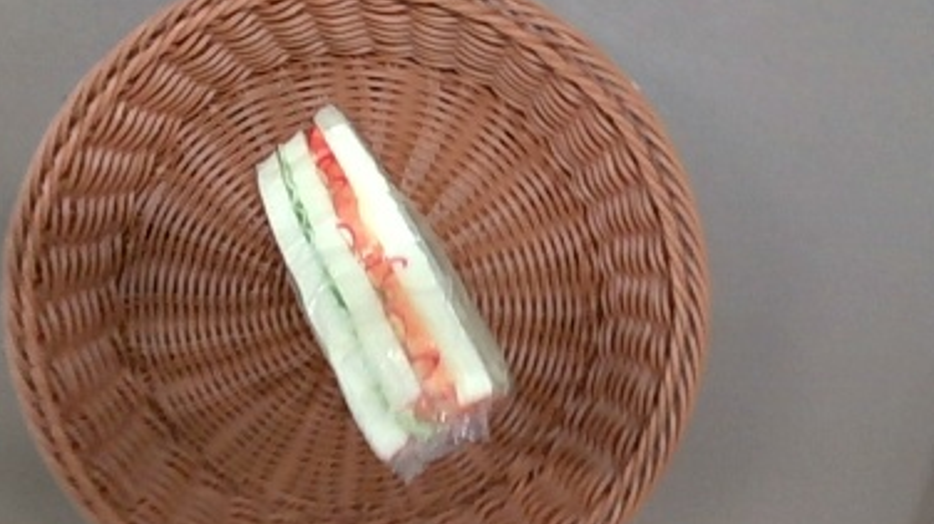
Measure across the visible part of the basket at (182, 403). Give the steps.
Actual span ~ 29.0 cm
Edges: (6, 299), (706, 299)
Span in the image = 706 - 6 = 700 px
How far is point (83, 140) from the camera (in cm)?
39.0
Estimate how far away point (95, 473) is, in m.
0.418
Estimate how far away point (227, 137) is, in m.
0.428
